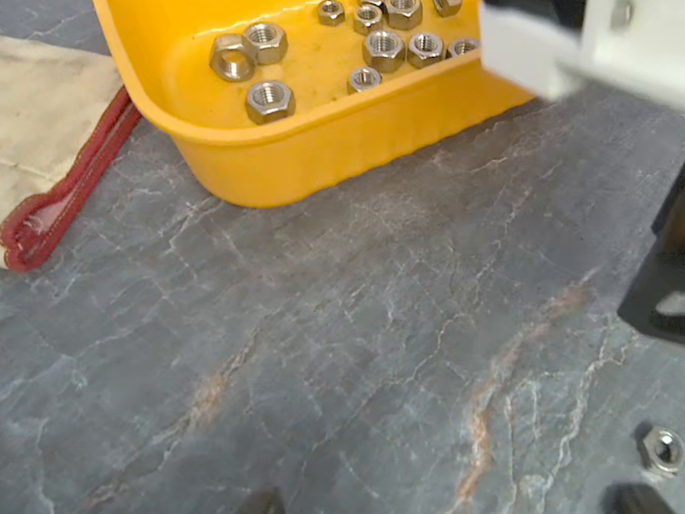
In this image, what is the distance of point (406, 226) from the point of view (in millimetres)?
271

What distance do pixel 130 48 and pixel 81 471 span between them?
0.17 m

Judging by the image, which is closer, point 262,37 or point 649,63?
point 649,63

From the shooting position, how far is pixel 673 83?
91 millimetres

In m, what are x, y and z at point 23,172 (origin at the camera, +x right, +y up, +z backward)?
(-0.150, 0.040, -0.289)

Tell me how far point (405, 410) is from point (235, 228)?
120 millimetres

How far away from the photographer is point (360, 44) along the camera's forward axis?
0.34 m

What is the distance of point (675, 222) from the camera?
0.342ft

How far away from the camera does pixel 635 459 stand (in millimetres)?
207

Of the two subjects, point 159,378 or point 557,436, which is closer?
point 557,436

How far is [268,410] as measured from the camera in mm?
233

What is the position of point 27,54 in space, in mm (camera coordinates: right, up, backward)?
(-175, 110, -335)

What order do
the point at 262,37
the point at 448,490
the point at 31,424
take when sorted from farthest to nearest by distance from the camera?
the point at 262,37 → the point at 31,424 → the point at 448,490

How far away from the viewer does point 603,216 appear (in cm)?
26.4

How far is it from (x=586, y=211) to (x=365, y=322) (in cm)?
13.2

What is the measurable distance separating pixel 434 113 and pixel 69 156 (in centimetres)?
18.6

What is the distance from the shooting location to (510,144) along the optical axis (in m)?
0.29

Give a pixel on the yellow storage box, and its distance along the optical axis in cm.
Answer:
(334,166), 26.2 cm
